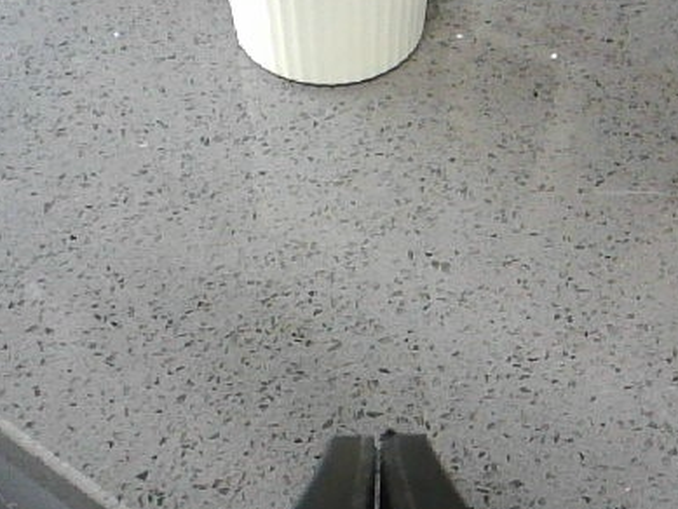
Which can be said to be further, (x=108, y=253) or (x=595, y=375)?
(x=108, y=253)

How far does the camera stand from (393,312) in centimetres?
26.5

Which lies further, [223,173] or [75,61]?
[75,61]

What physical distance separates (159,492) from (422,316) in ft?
0.304

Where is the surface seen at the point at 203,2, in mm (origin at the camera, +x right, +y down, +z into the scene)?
(-57, -105, 368)

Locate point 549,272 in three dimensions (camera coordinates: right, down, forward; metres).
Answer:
(0.068, 0.006, 0.273)

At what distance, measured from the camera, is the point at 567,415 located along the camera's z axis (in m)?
0.239

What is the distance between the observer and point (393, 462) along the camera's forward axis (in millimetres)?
101

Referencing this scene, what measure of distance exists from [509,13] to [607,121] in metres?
0.071

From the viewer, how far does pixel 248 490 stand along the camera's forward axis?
0.750 ft

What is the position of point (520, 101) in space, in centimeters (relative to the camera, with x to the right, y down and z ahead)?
(6.9, -5.8, 32.5)

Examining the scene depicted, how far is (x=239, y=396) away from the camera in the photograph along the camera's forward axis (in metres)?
0.247

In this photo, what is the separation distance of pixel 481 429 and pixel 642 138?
0.137m

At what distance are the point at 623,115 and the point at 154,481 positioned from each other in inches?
8.31

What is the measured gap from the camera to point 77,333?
26.4cm

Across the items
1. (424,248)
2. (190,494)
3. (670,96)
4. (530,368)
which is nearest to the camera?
(190,494)

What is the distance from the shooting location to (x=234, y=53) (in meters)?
0.347

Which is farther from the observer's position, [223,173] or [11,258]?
[223,173]

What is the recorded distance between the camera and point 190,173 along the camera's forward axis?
0.306 metres

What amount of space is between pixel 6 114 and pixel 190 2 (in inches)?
3.57

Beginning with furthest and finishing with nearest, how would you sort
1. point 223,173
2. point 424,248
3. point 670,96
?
point 670,96 → point 223,173 → point 424,248

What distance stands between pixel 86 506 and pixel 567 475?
13.2cm

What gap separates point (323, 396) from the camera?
246 millimetres
